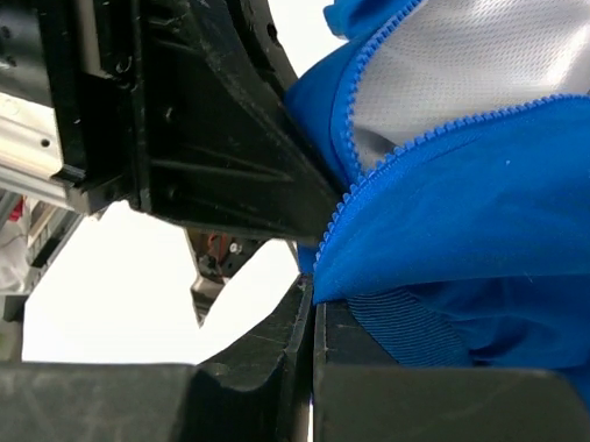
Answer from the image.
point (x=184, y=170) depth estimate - 16 cm.
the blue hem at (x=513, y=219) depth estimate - 11 cm.
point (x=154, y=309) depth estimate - 59 cm.
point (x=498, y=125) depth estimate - 13 cm.
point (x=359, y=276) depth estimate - 12 cm.
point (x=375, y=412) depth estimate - 3 cm.
